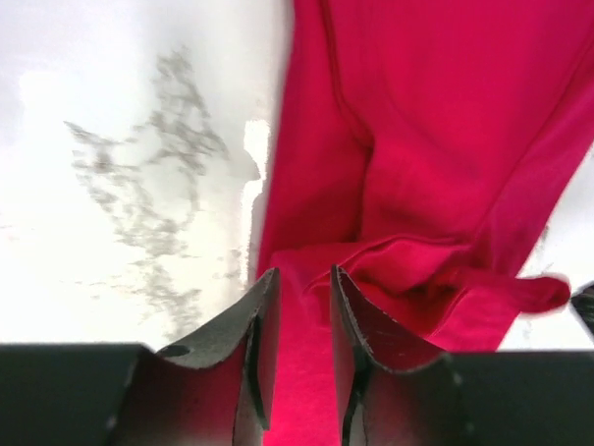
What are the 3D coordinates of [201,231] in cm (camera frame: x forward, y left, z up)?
(19.1, 4.7, -0.4)

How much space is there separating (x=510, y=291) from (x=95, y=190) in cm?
23.8

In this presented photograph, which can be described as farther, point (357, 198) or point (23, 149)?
point (357, 198)

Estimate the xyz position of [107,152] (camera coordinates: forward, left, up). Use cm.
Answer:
(16.1, 7.9, 2.9)

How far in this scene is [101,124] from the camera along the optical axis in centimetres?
15.6

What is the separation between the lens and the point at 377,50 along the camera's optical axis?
176 millimetres

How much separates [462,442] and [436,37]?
19.5 cm

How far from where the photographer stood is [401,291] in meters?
0.23

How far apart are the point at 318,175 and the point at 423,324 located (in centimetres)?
11.5

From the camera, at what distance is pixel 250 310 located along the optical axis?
0.10 meters

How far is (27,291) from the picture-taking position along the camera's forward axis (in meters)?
0.18

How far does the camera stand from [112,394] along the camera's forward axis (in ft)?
0.10

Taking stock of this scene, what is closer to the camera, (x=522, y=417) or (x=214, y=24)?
(x=522, y=417)

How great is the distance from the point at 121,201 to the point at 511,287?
0.23m

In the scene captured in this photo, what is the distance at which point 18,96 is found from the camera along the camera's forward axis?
143 millimetres

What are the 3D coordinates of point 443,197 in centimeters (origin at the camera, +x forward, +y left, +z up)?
(21.7, -8.3, 1.4)

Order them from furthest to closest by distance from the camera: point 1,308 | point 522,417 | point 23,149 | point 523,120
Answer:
1. point 523,120
2. point 1,308
3. point 23,149
4. point 522,417

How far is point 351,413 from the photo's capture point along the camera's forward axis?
0.276 feet

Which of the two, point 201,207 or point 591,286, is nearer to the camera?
point 201,207

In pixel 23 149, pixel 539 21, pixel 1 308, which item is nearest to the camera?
pixel 23 149

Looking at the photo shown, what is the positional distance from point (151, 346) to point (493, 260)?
8.89 inches

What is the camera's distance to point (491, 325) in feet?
0.93

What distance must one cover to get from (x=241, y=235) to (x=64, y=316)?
9.3 centimetres
